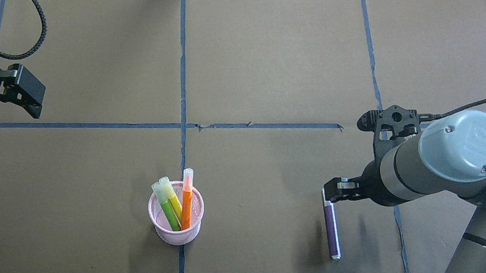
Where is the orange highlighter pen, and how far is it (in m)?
(187, 187), 0.741 m
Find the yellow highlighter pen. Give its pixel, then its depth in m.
(170, 191), 0.750 m
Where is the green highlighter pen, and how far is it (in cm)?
(158, 190), 73.5 cm
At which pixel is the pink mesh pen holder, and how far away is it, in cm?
(189, 237), 80.3 cm
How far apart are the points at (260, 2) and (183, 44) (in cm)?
20.7
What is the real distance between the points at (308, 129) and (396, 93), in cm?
20.8
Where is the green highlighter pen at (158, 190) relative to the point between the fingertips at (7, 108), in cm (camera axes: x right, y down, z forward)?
20.4, 11.7, 9.8
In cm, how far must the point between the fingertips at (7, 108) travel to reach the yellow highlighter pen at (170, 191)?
27.8
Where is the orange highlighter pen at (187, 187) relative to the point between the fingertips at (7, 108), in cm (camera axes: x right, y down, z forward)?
25.2, 11.3, 10.4
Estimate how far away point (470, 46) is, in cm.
97.3
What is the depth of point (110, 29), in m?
0.979
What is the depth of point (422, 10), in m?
1.001
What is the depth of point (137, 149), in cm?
87.8
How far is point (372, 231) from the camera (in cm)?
82.6
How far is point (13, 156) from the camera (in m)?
0.870
